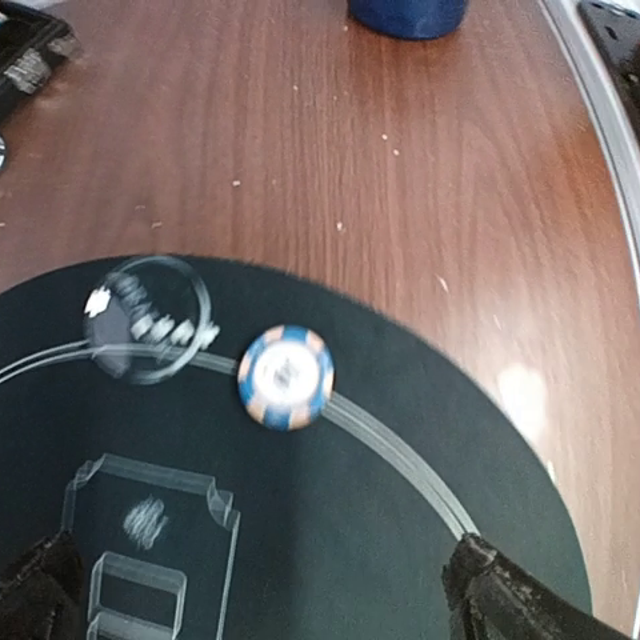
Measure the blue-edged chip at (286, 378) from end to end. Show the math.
Actual size ≈ 4.6 cm
Edge pixels: (286, 326), (286, 430)
Size in pixels = 430 − 326 = 104 px
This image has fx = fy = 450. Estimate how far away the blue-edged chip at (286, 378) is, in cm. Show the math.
Distance = focal length × actual size ÷ size in pixels = 450 × 4.6 ÷ 104 = 19.9 cm
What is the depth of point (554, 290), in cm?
19.1
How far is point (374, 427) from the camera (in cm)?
19.1
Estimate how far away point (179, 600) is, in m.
0.18
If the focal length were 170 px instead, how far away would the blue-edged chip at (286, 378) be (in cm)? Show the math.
Distance = focal length × actual size ÷ size in pixels = 170 × 4.6 ÷ 104 = 7.5 cm
